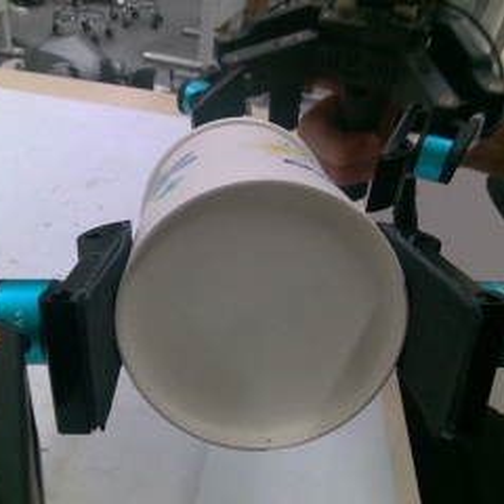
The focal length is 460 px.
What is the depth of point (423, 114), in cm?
16.4
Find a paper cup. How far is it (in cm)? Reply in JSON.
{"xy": [263, 299], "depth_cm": 8.0}
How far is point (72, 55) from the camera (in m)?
1.843
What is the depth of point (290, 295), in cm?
8.0
